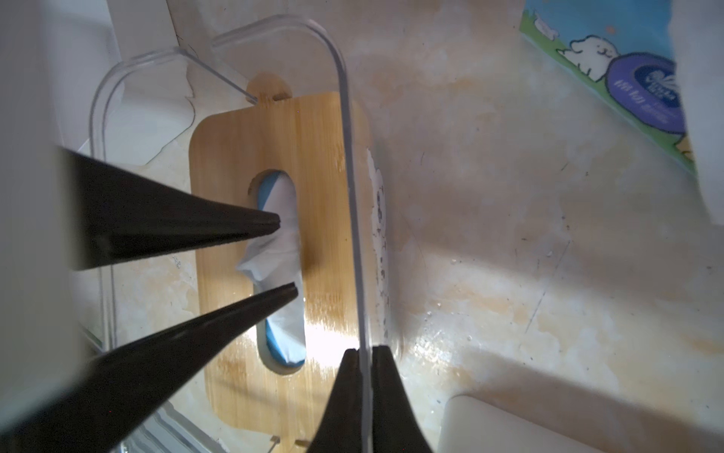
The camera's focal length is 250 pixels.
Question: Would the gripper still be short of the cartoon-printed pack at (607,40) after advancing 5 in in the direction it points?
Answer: no

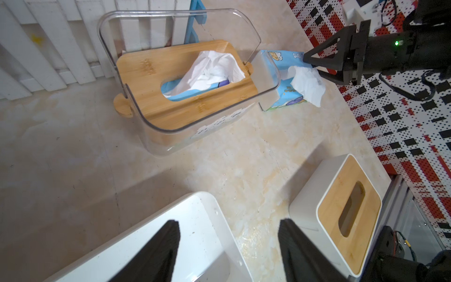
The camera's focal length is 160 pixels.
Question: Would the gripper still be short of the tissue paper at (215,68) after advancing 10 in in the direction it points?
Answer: no

